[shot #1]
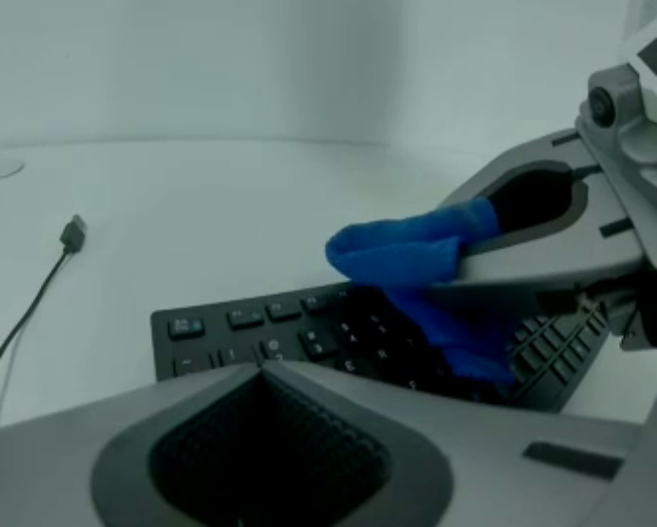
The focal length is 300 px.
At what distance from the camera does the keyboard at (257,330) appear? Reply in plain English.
Around 0.135 m.

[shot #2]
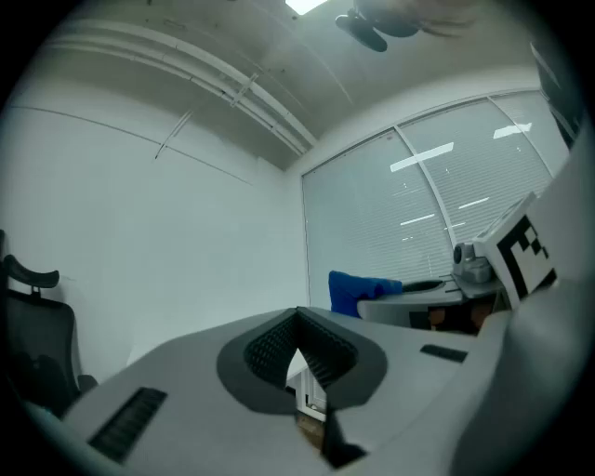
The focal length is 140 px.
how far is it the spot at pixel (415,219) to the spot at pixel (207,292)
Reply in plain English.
It's about 1.478 m.

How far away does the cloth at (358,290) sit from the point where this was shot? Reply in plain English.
0.124 m or so.

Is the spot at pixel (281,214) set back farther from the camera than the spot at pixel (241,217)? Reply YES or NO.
YES.

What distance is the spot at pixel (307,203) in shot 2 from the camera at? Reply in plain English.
Somewhere near 1.423 m.

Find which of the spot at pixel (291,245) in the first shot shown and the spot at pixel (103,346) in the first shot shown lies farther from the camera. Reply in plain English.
That would be the spot at pixel (291,245) in the first shot shown.

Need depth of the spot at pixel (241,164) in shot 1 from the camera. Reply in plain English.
0.348 m or so.

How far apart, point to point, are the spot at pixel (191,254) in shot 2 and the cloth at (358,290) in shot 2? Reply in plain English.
Best guess: 1.012 m.

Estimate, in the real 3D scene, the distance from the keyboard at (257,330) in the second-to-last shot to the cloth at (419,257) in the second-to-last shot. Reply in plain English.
~0.078 m

